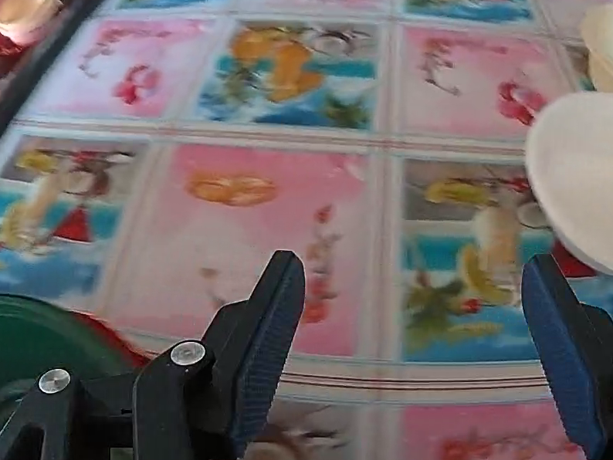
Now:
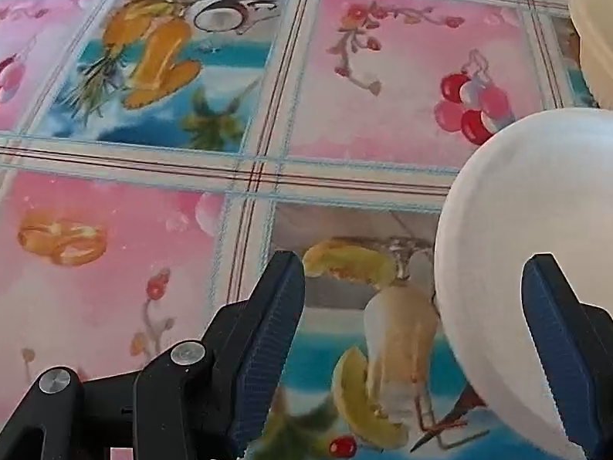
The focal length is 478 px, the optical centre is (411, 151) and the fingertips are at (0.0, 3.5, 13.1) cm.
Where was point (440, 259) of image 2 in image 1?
[517, 190]
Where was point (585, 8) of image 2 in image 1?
[591, 34]
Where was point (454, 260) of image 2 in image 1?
[527, 191]
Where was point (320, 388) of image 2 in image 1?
[449, 270]
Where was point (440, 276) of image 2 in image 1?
[519, 200]
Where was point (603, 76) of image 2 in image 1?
[607, 76]
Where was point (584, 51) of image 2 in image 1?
[592, 63]
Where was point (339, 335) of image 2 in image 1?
[458, 237]
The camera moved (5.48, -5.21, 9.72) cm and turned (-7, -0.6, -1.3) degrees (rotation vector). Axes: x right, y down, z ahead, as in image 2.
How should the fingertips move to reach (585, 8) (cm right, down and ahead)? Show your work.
Same point in image 1: (591, 34)
Lens distortion: noticeable, but triangulation still works here
Without the rotation = (591, 34) rotated by (7, 0.6, 1.3) degrees = (607, -26)
Shift in y = -26 - 8 = -34 px
Pixels from centre = -26 - 151 = -177 px
Depth = (focal length * move down - pixels from centre * move ahead) / shift = (478 * (-5.21) - (-177) * 9.72) / (-34) = (-2490.38 - (-1720.44)) / (-34) = -769.94 / (-34) = 22.6 cm
Right of the camera: about 8.9 cm
Down from the camera: about -7.3 cm
Offset = (right, down, depth) - fingertips = (8.9, -7.3, 22.6) - (0.0, 3.5, 13.1) = (8.9, -10.8, 9.5) cm
Between the fingers? no
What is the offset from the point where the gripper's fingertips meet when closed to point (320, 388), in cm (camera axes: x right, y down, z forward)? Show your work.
Same point in image 1: (449, 270)
Lens distortion: too large to triangulate
Estimated depth: about 15.2 cm
Right of the camera: about -3.2 cm
Down from the camera: about 8.4 cm
Offset = (right, down, depth) - fingertips = (-3.2, 8.4, 15.2) - (0.0, 3.5, 13.1) = (-3.2, 4.9, 2.1) cm
Between the fingers? no
